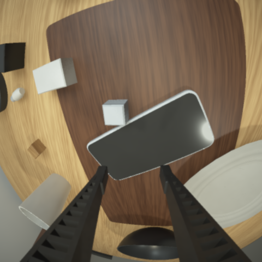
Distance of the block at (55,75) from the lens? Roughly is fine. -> approximately 13 centimetres
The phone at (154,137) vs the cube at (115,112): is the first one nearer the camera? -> no
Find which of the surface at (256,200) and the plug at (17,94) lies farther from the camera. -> the surface at (256,200)
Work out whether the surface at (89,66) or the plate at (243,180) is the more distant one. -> the plate at (243,180)
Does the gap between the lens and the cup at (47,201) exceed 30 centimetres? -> no
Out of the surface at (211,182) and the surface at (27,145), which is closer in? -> the surface at (211,182)
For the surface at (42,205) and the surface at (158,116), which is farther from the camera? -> the surface at (42,205)
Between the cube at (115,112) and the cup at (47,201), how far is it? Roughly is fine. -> approximately 19 centimetres
